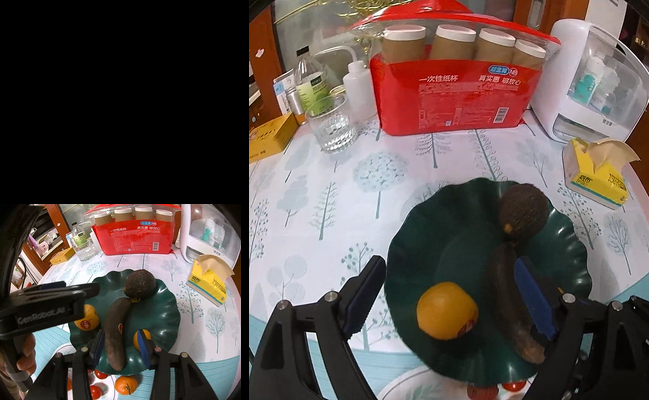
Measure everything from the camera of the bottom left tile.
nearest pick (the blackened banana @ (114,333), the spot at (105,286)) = the blackened banana @ (114,333)
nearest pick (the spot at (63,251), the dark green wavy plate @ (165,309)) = the dark green wavy plate @ (165,309)
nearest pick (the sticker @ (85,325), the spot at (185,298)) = the sticker @ (85,325)
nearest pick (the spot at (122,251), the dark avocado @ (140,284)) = the dark avocado @ (140,284)
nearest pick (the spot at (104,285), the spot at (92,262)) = the spot at (104,285)
